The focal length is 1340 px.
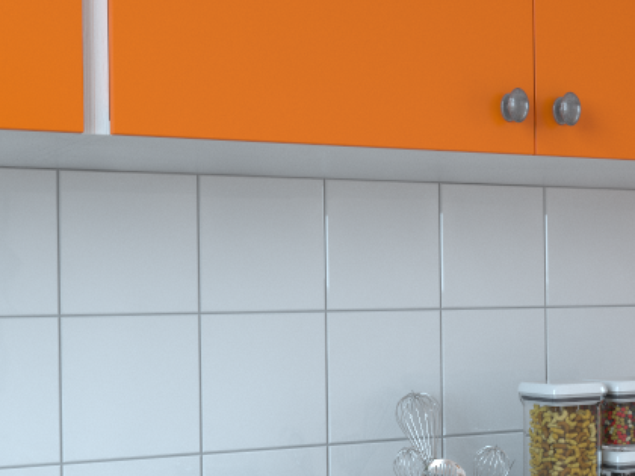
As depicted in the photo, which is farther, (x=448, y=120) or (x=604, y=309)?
(x=604, y=309)

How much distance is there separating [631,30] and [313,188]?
0.48 m

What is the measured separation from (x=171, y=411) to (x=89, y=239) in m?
0.25

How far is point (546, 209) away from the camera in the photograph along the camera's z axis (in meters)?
2.04

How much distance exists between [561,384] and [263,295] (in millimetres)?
420

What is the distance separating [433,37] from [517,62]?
4.7 inches

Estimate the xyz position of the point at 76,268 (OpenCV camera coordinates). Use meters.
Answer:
(-0.30, 0.04, 1.72)

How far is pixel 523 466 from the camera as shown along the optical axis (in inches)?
72.6

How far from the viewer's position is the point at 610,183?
201 cm

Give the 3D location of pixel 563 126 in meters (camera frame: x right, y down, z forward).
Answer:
(0.30, -0.14, 1.62)

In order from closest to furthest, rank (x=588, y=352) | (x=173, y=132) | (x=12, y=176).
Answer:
(x=173, y=132), (x=12, y=176), (x=588, y=352)

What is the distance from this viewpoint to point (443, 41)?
1.55 meters

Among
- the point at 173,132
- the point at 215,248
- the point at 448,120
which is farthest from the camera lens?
the point at 215,248

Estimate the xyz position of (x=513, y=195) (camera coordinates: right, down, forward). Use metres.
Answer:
(0.30, -0.06, 2.01)

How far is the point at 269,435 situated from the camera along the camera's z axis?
1.82 m

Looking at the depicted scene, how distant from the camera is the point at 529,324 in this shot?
2015mm

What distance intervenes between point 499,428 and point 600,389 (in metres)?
0.23

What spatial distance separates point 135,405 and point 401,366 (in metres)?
0.40

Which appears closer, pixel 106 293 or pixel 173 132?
pixel 173 132

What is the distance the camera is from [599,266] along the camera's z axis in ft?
6.82

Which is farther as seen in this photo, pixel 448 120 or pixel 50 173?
pixel 50 173

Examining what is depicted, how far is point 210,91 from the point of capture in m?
1.42

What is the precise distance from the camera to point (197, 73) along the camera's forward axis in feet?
4.64
